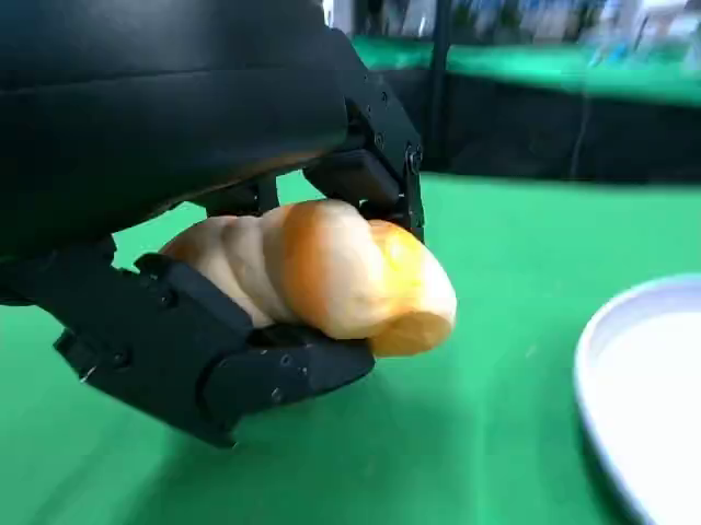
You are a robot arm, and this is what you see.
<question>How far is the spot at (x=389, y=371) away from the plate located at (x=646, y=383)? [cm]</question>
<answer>Best guess: 10.6 centimeters.</answer>
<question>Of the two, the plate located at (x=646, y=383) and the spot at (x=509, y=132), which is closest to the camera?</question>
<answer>The nearer one is the plate located at (x=646, y=383).</answer>
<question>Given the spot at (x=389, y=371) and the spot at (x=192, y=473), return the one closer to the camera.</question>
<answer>The spot at (x=192, y=473) is closer.</answer>
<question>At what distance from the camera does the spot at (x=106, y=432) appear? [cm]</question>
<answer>Close to 16.6 centimeters.</answer>
